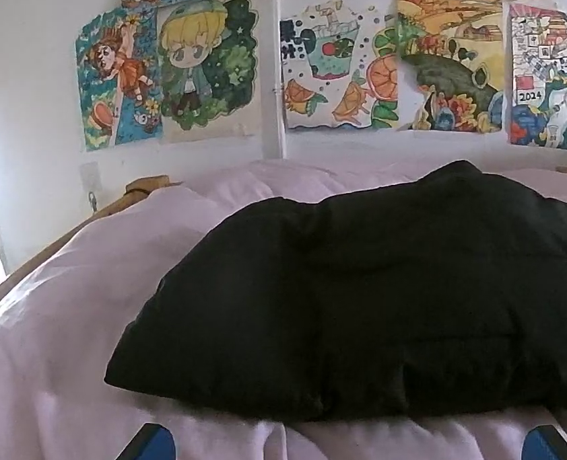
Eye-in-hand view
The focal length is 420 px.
Query: distance camera the point at (273, 413)
(Unit: millimeters)
Result: 221
Query: Is a black garment in the frame? Reply YES or NO.
Result: YES.
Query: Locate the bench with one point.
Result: Bench not visible.
Query: Compute the depth of the point at (563, 418) in camera coordinates. (Unit: millimeters)
Result: 211
